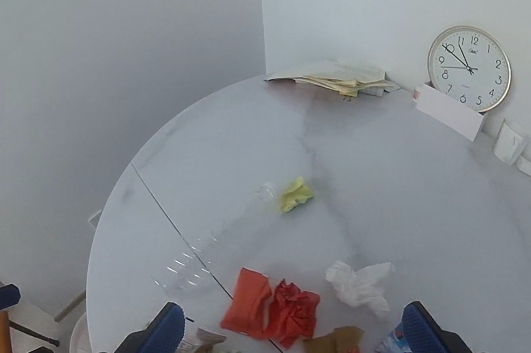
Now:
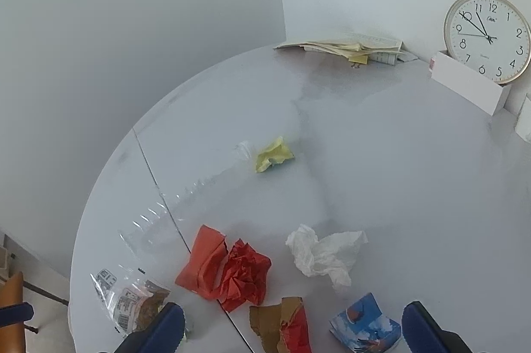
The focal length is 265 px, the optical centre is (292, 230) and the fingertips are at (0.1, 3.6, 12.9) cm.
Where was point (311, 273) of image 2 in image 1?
[355, 304]
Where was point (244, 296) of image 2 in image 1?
[301, 332]
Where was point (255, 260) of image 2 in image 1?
[309, 299]
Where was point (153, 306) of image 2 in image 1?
out of view
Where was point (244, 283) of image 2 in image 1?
[302, 321]
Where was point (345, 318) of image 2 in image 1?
[393, 338]
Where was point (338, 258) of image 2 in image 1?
[376, 288]
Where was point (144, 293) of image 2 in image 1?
[198, 342]
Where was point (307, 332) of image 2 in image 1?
out of view
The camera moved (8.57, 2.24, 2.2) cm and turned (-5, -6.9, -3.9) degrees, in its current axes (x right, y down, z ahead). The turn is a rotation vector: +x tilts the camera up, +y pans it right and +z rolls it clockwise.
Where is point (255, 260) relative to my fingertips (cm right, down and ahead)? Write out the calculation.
Same point in image 1: (309, 299)
Lens distortion: small
Without the rotation = (309, 299) rotated by (5, 6.9, 3.9) degrees = (337, 278)
Disparity in x = 337 − 255 = 82 px
Pixels from centre = 337 − 292 = 45 px
Depth = (focal length × move right − pixels from centre × move ahead) ÷ disparity = (265 × 8.57 − 45 × 2.2) ÷ 82 = (2271.05 − 99) ÷ 82 = 2172.05 ÷ 82 = 26.5 cm
Right of the camera = (x − centre x) × depth ÷ focal length = (255 − 292) × 26.5 ÷ 265 = -3.7 cm
Down from the camera = (y − centre y) × depth ÷ focal length = (260 − 230) × 26.5 ÷ 265 = 3.0 cm
From the fingertips = (right, down, depth) − fingertips = (-3.7, 3.0, 26.5) − (0.1, 3.6, 12.9) = (-3.8, -0.6, 13.6) cm
Between the fingers? no
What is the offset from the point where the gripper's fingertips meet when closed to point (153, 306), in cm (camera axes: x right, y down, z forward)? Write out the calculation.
Same point in image 1: out of view, so can't triangulate
Depth ≈ 26.8 cm
Right of the camera ≈ -16.2 cm
Down from the camera ≈ 8.9 cm
From the fingertips = (right, down, depth) − fingertips = (-16.2, 8.9, 26.8) − (0.1, 3.6, 12.9) = (-16.3, 5.3, 13.9) cm
Between the fingers? no
